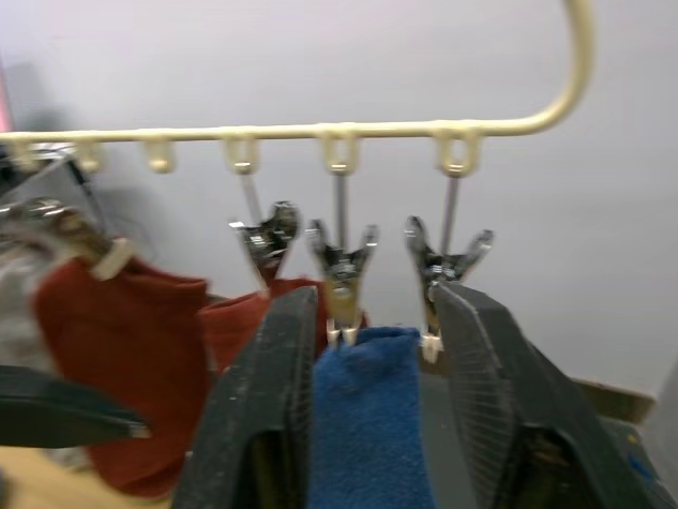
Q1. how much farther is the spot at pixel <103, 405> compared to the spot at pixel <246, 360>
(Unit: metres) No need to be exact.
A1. About 0.08 m

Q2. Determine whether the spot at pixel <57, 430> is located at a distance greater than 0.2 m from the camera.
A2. No

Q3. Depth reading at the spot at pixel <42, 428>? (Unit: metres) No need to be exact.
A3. About 0.14 m

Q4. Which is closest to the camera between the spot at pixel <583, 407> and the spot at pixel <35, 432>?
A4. The spot at pixel <583, 407>

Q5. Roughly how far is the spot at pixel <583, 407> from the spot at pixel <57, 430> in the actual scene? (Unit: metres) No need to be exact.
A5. About 0.16 m

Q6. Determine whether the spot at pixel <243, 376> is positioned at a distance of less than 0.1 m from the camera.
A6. Yes

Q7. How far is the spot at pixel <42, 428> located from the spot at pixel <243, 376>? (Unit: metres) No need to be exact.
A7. About 0.12 m

